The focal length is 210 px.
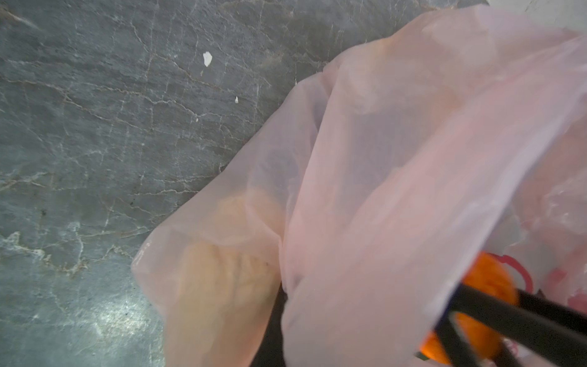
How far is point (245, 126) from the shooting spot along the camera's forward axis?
16.1 centimetres

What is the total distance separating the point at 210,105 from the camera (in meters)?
0.152

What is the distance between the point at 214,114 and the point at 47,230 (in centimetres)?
11.3

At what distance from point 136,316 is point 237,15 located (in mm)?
210

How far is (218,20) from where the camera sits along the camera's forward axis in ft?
0.511

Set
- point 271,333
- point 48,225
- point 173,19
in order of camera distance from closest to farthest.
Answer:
point 271,333, point 48,225, point 173,19

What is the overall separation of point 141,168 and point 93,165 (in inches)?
0.97

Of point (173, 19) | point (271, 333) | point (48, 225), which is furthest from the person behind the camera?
point (173, 19)

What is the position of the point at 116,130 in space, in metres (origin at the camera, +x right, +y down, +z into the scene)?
(-0.113, -0.032, 0.132)

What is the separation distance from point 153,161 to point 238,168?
0.055 metres

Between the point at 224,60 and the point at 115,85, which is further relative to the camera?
the point at 224,60

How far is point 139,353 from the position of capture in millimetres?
134

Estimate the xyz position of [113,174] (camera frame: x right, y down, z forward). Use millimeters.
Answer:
(-112, -5, 131)

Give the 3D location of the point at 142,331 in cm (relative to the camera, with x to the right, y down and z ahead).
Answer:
(-9.3, 8.5, 13.5)

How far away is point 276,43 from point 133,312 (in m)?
0.206

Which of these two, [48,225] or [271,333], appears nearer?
[271,333]

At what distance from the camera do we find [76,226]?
0.125m

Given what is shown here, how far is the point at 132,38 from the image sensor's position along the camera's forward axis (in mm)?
136

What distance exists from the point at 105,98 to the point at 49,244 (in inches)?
3.33

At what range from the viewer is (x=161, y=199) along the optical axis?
14.0 centimetres

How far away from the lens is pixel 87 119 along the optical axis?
0.127 m

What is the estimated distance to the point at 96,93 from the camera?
0.129m

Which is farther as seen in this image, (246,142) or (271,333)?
(246,142)
